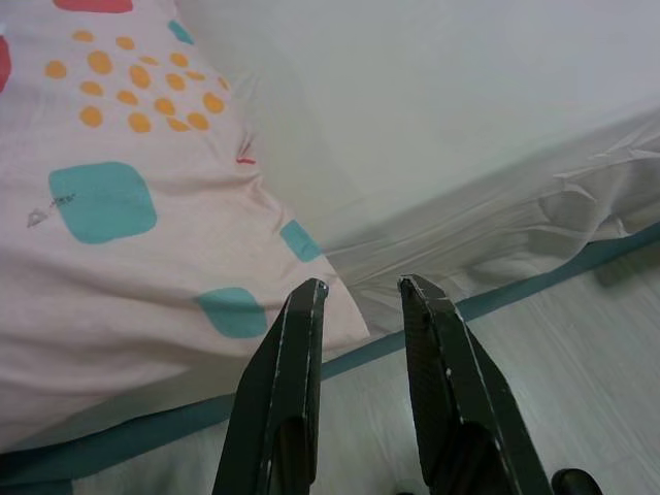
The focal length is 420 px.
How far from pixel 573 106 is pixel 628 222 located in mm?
251

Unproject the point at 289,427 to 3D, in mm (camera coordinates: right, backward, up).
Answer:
(-7, -69, -31)

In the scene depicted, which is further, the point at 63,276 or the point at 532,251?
the point at 532,251

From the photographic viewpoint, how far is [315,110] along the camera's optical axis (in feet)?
1.30

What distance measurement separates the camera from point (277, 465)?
2.59 inches

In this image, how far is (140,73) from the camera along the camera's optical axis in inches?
11.50

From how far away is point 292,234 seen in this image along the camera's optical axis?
278 millimetres

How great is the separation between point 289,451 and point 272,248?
0.20 metres

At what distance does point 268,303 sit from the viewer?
0.827ft

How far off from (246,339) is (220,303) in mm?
36

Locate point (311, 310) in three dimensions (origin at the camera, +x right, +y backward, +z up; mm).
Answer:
(-5, -90, -15)

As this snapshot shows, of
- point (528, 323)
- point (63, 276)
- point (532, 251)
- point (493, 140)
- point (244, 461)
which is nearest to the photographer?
point (244, 461)

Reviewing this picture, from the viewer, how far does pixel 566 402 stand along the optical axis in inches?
26.50

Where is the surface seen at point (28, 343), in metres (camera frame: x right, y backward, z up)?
(-0.173, -0.236, -0.058)

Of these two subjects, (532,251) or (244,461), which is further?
(532,251)

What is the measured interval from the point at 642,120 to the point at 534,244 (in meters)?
0.16

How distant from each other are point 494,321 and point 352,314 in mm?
555

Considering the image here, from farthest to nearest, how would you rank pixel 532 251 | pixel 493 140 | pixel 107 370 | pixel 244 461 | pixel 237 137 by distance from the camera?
pixel 532 251 > pixel 493 140 > pixel 237 137 > pixel 107 370 > pixel 244 461

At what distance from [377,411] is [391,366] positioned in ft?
0.25

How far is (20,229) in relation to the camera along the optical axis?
23.2 centimetres

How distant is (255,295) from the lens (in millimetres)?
250

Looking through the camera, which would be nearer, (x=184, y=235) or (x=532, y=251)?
(x=184, y=235)

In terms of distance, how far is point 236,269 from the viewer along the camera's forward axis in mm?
253
